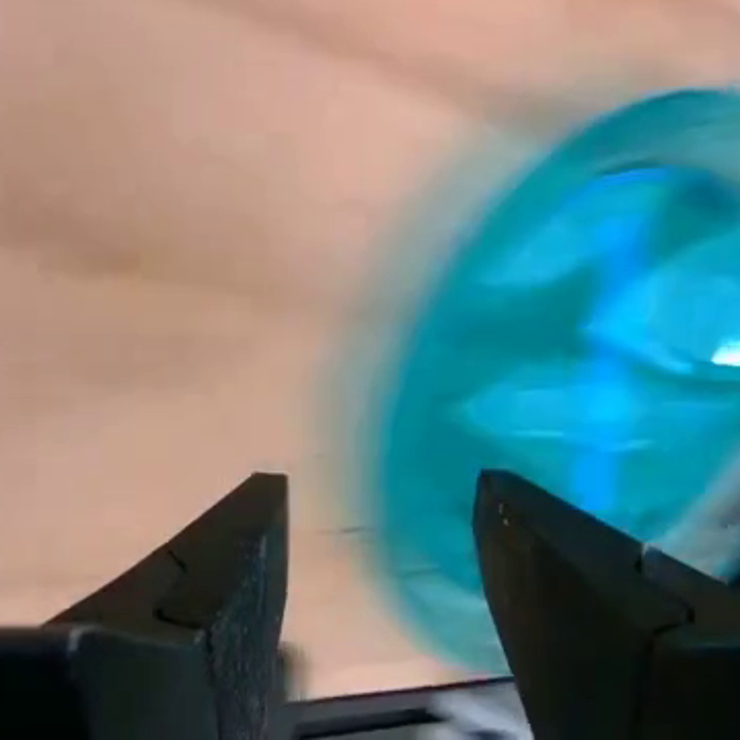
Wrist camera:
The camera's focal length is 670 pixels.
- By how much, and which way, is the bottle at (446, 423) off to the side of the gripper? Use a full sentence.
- I can't find the bottle in this picture.
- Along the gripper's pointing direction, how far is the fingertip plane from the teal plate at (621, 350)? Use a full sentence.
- For the fingertips to be even with the teal plate at (621, 350), the arm must advance 0.070 m.
